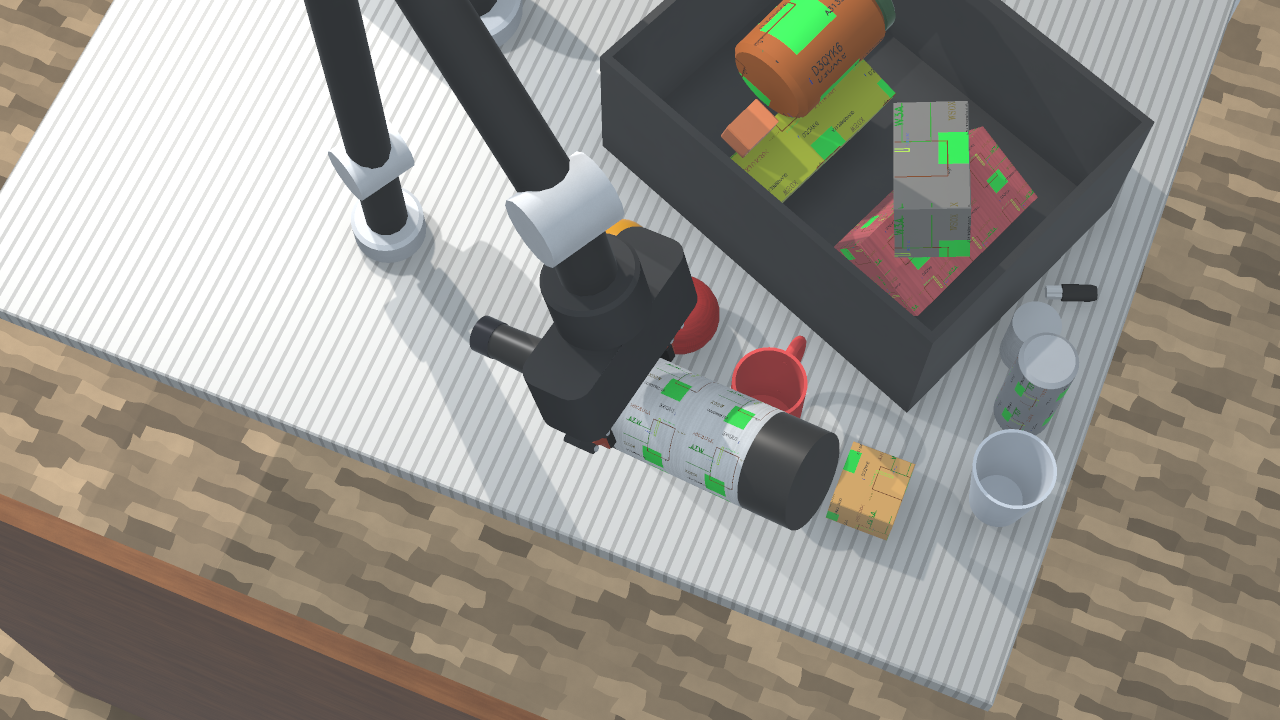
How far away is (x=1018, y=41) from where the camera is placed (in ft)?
5.913

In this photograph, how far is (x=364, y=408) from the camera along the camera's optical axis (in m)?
1.821

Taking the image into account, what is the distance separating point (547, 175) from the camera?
4.079 ft

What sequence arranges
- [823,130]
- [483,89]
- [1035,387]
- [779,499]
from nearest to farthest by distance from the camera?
[483,89] → [779,499] → [1035,387] → [823,130]

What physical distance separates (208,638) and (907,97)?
0.850 metres

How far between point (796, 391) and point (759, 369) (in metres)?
0.039

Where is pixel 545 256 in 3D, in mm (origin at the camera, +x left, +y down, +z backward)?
(61, -67, -1261)

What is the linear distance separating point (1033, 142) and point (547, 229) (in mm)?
816

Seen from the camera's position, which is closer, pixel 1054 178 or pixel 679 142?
pixel 679 142

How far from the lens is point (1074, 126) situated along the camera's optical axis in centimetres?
183.4

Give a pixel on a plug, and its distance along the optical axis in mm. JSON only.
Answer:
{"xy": [1072, 292], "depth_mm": 1855}

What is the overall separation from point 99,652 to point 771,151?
3.080 ft

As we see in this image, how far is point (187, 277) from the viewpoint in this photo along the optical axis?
187.1cm

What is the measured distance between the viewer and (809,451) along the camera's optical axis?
4.500 ft

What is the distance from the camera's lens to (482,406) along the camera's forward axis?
71.76 inches

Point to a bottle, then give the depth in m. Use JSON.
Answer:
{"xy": [707, 435], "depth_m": 1.398}

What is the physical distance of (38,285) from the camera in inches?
73.50

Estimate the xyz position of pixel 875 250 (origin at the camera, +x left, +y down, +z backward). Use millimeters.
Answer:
(-214, -100, -1780)

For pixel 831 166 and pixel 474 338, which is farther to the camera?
pixel 831 166
